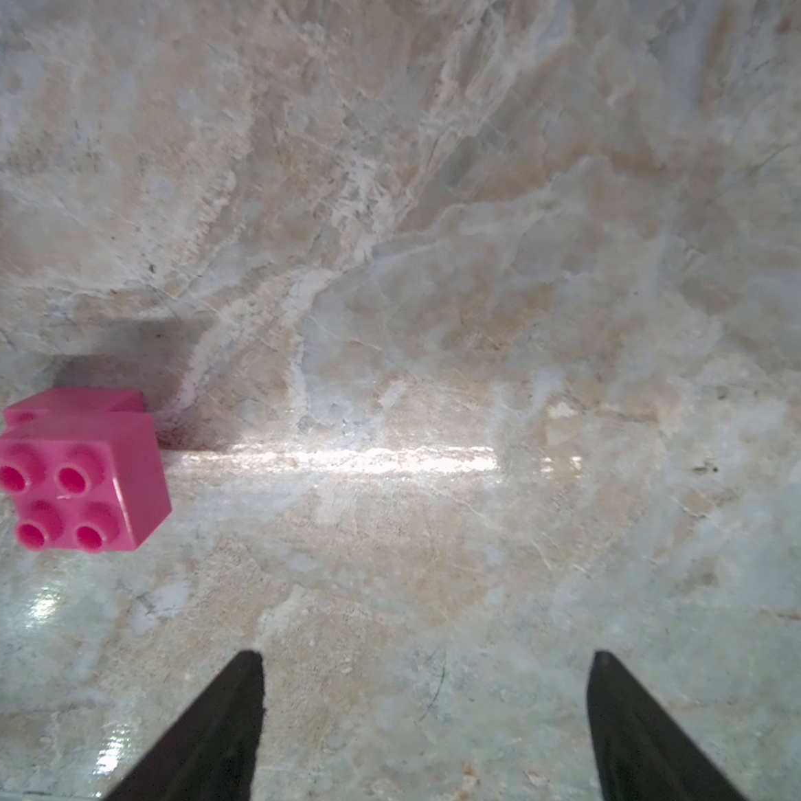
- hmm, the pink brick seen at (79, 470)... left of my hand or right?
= left
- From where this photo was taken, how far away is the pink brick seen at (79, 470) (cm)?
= 11.6
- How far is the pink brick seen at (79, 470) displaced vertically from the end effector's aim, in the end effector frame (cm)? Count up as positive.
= 2.4
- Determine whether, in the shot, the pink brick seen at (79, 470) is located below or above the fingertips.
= above
